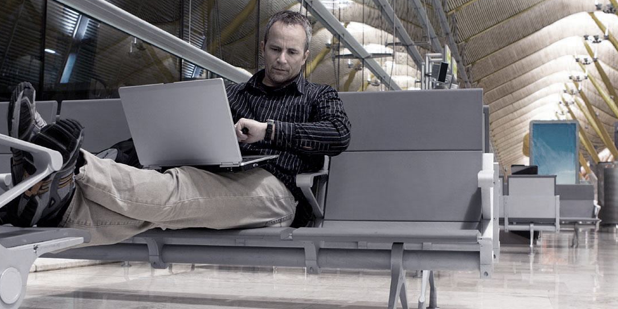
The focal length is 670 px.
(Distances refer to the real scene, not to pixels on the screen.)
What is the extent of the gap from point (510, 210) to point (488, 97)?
82.7ft

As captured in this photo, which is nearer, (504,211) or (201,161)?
(201,161)

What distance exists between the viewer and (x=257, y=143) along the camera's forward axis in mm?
2798

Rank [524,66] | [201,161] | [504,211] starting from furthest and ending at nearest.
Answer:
[524,66]
[504,211]
[201,161]

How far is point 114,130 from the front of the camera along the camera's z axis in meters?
3.50

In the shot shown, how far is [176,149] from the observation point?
246 centimetres

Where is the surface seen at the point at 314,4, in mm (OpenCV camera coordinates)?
(80, -2351, 10441)

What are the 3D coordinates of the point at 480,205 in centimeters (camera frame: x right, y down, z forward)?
(74, 22, 289)

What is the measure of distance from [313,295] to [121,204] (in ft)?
7.84

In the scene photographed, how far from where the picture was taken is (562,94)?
48562 millimetres

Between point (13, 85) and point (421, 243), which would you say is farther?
point (13, 85)

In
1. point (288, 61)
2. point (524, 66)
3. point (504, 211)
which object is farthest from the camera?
point (524, 66)

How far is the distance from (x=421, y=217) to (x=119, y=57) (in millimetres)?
3810

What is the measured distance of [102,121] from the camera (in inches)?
139

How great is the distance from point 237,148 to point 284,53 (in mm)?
703

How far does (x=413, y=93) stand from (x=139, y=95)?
1265 millimetres

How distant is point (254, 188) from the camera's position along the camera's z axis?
2553 millimetres

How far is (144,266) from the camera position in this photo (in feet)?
20.7

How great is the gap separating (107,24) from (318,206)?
11.6ft

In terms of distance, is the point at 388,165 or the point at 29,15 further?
the point at 29,15

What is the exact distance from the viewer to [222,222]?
2.48 m

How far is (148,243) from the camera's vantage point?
271cm

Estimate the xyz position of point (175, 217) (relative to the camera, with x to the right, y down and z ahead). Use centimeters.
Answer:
(-46, 22, 230)
